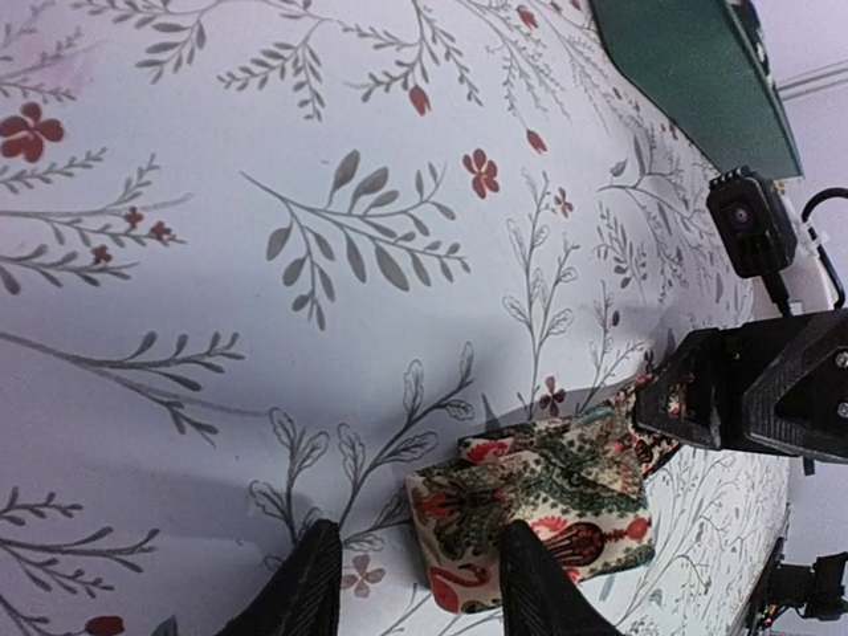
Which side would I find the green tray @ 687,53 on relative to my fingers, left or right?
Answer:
Right.
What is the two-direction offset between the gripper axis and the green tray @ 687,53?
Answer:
0.151 m right, 0.135 m up.
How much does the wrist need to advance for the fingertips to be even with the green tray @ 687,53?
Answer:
About 0.180 m.
